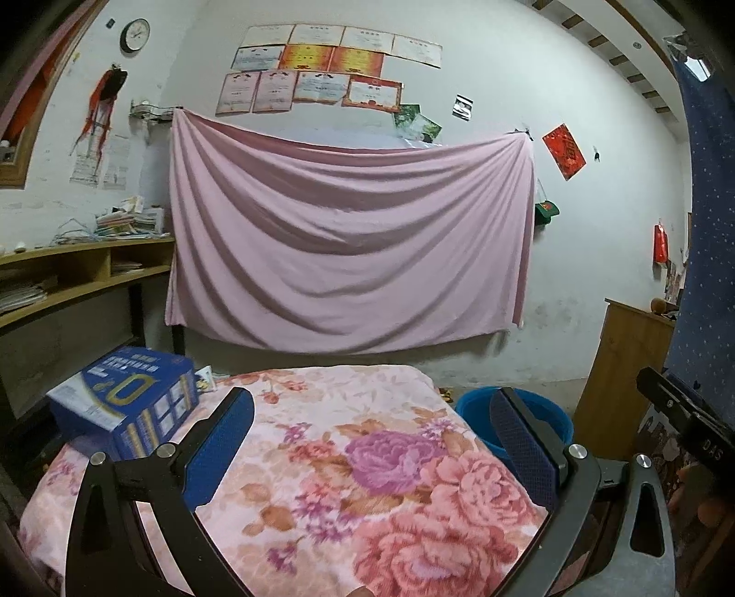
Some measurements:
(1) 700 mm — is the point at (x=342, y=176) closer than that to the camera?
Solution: No
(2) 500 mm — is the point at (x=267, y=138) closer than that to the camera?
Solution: No
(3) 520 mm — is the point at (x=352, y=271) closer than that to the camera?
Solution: No
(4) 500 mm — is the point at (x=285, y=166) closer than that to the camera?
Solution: No
